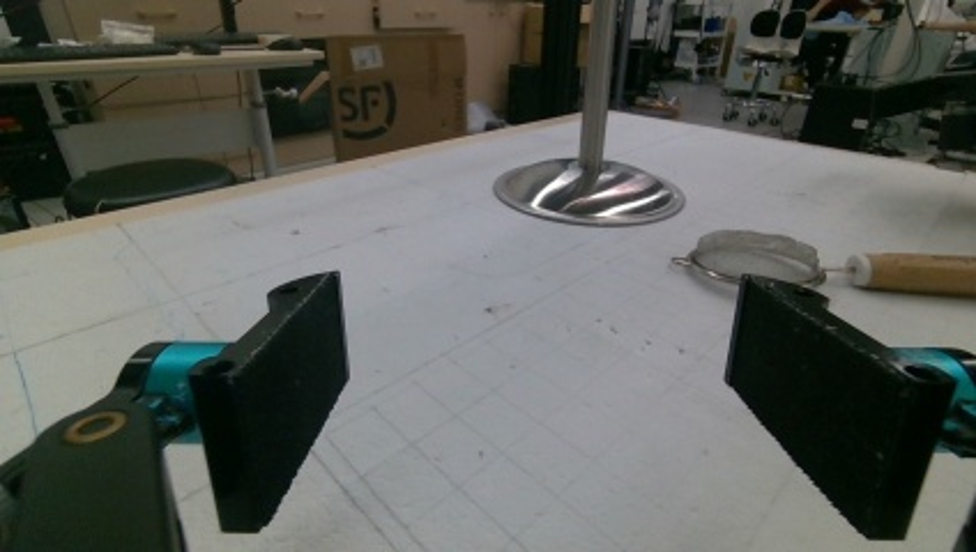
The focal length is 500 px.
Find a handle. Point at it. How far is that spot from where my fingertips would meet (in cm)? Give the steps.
Where the fingertips would meet: at (530, 308), depth ≈ 11.4 cm
Handle: at (940, 274), depth ≈ 25.8 cm
Forward = object depth - fingertip depth = 25.8 - 11.4 = 14.4 cm
Right of the fingertips ≈ 22.5 cm
Down from the fingertips ≈ -0.8 cm
Straight-line distance = sqrt(forward^2 + right^2 + down^2) = sqrt(14.4^2 + 22.5^2 + (-0.8)^2) = 26.7 cm
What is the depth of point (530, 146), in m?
0.53
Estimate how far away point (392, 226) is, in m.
0.34
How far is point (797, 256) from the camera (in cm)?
28.0
